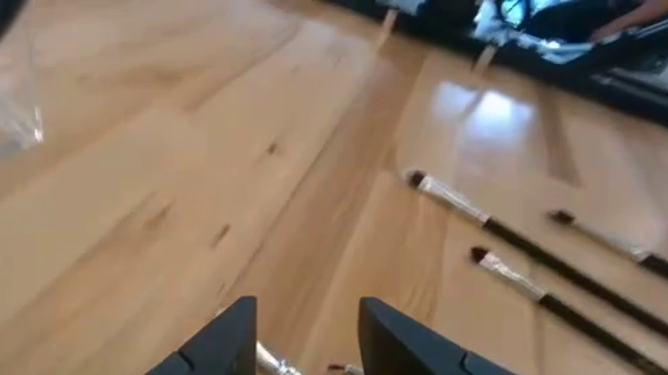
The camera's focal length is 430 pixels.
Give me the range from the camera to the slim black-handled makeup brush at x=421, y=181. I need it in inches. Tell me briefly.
9.7 in.
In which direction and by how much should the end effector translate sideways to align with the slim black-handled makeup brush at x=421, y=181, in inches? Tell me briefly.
I'd say 2.9 in to the right.
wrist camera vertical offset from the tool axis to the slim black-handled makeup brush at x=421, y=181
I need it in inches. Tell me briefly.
Move 0.2 in up.
